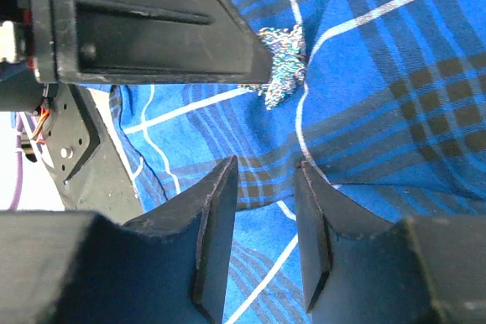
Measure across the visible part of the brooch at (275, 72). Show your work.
Physical size ≈ 3.8 cm
Edge pixels: (264, 104), (290, 30)
Size in pixels = √((290 − 264)² + (104 − 30)²) = 78 px
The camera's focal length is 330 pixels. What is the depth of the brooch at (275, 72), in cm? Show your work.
Depth = focal length × physical size / size in pixels = 330 × 3.8 / 78 = 16.1 cm
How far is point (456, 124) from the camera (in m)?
0.112
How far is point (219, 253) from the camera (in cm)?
10.4
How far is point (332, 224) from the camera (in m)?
0.073
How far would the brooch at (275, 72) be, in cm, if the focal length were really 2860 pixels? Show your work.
Depth = focal length × physical size / size in pixels = 2860 × 3.8 / 78 = 139.3 cm
